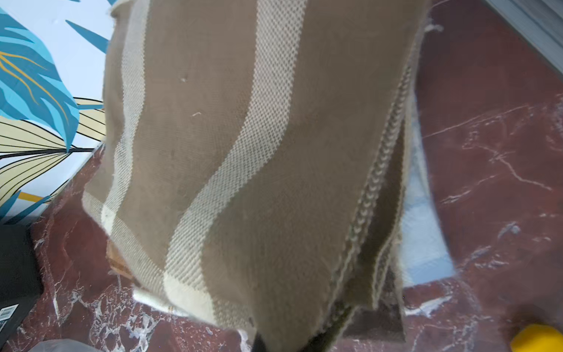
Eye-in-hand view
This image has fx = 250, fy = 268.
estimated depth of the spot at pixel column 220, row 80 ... 0.153 m
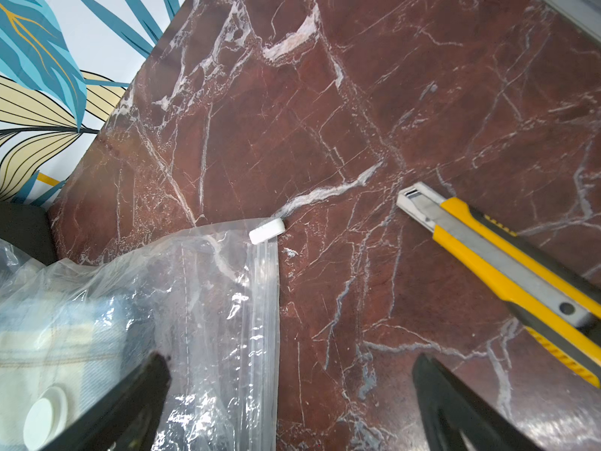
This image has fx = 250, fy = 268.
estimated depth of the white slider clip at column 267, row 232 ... 0.228 m
